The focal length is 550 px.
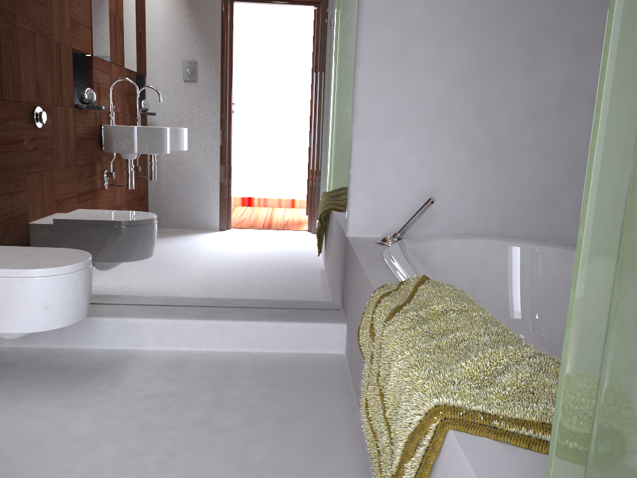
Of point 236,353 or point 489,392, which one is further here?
point 236,353

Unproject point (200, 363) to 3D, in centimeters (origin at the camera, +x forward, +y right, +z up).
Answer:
(210, -45, -47)

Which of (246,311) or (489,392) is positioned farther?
(246,311)

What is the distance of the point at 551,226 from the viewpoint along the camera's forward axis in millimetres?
2380

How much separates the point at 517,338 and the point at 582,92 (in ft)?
5.37

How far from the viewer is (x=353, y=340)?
202 centimetres

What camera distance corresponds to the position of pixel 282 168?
88.7 inches

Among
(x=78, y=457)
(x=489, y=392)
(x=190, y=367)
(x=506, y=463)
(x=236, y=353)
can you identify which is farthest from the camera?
(x=236, y=353)

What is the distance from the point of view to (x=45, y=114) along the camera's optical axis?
2.17 metres

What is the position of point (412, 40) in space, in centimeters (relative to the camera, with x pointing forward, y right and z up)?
(220, 37, 79)

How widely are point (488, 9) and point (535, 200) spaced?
0.81 metres

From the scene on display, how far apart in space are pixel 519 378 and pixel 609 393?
361mm

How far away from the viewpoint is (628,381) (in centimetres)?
50

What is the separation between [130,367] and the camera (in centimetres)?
203

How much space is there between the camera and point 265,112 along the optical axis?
2.21m

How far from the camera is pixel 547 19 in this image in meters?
2.21

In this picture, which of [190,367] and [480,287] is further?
[480,287]

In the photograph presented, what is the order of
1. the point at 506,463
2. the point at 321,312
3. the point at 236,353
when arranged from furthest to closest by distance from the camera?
the point at 321,312, the point at 236,353, the point at 506,463

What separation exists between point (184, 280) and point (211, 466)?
1004mm

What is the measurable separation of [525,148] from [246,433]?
1594 mm

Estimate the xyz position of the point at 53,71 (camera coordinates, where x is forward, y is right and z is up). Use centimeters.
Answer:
(214, -103, 65)

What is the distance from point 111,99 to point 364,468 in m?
1.65

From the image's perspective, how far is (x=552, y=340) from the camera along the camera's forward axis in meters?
2.09
